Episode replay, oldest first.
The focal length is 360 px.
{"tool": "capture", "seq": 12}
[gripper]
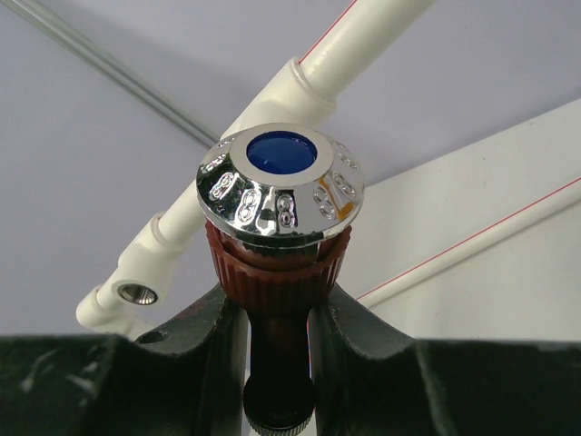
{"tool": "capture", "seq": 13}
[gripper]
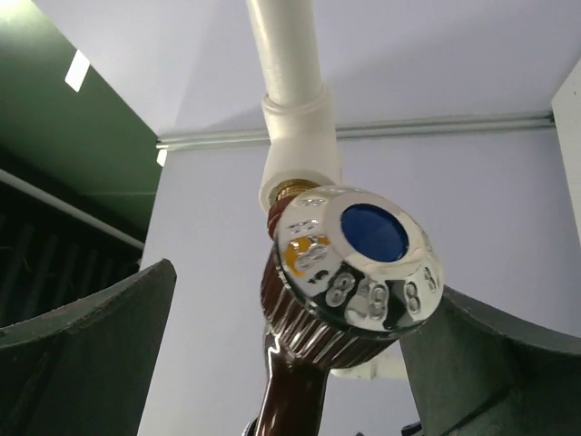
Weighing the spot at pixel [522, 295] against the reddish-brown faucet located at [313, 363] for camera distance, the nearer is the reddish-brown faucet located at [313, 363].
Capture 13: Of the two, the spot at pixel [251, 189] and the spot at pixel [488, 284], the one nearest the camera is the spot at pixel [488, 284].
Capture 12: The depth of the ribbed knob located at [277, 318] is ten centimetres.
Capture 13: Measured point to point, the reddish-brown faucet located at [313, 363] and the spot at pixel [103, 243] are two hundred forty-five centimetres apart.
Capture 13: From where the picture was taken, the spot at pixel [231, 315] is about eighty centimetres away.
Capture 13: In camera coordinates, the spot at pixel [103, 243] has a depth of two hundred twenty-three centimetres.
